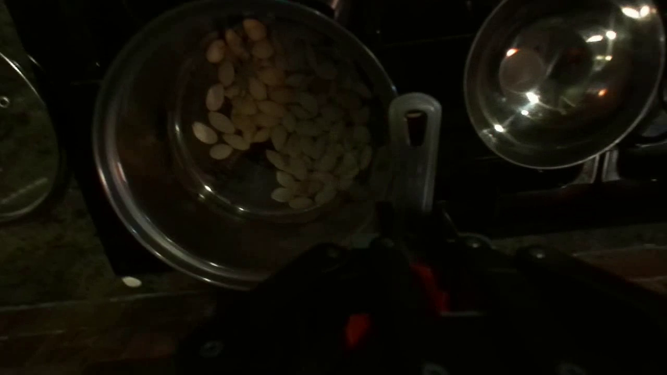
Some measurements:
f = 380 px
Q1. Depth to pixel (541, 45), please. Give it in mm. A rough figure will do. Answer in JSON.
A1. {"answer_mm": 268}

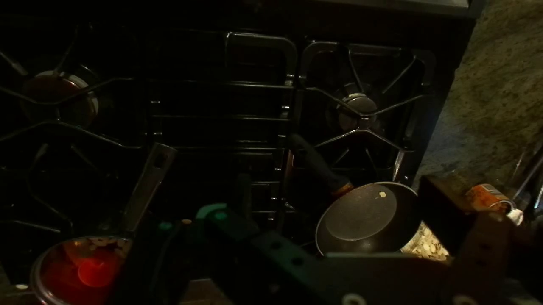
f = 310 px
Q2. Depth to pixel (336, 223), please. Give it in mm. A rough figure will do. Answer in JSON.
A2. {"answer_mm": 585}

